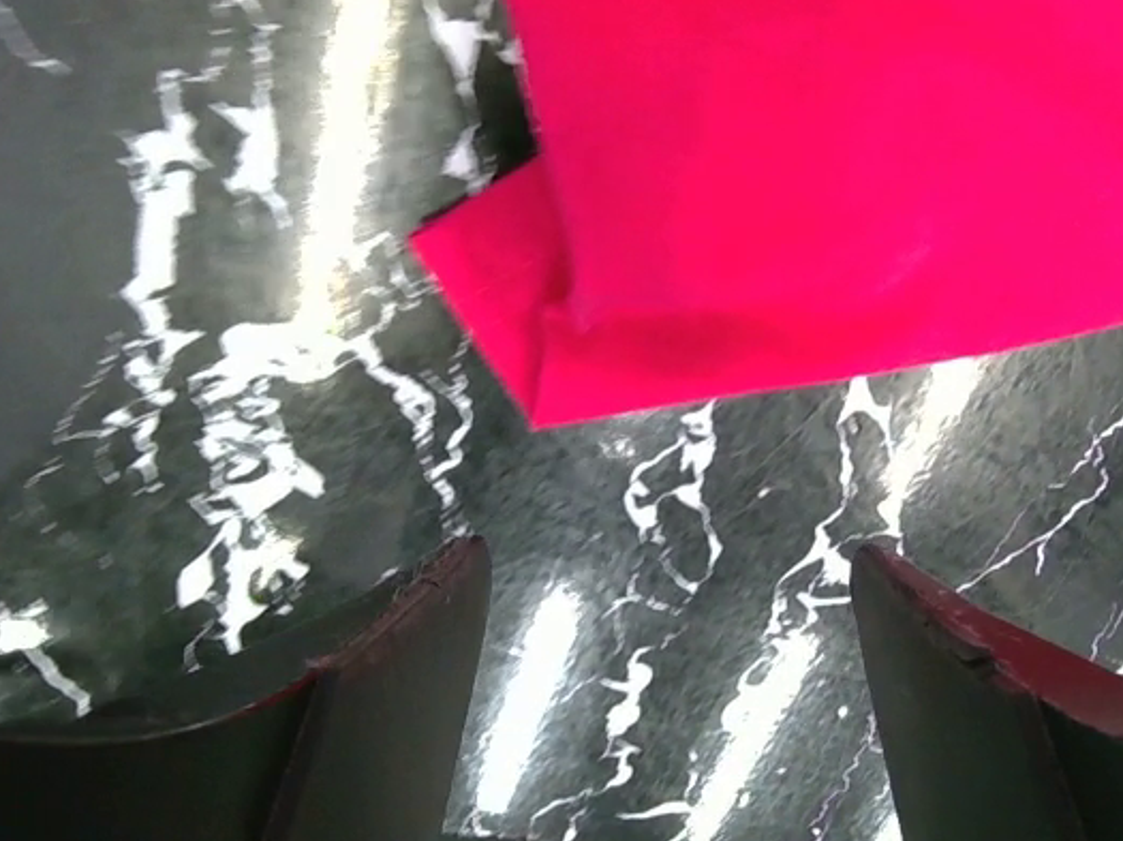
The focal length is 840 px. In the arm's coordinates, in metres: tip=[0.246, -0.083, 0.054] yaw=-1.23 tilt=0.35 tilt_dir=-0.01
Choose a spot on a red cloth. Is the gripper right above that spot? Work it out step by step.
Red cloth: at (833, 159)
Going straight down, the gripper lands at: (648, 437)
Offset right in the picture ≈ 0.033 m
Offset up in the picture ≈ 0.063 m
Picture right, in the arm's axes = (cos(yaw), sin(yaw)) = (cos(-1.23), sin(-1.23)) = (0.334, -0.942)
Picture up, in the arm's axes = (-sin(yaw), cos(yaw)) = (0.942, 0.334)
Move = offset right × picture right + offset up × picture up = 0.033 × (0.334, -0.942) + 0.063 × (0.942, 0.334) = (0.070, -0.010) m
New position = tip + move = (0.246, -0.083) + (0.070, -0.010) = (0.316, -0.093) m
Length of the move = √(0.070² + (-0.010)²) = 0.071 m
Lined up (within 0.02 m)? 0.071 ≥ 0.02, so no
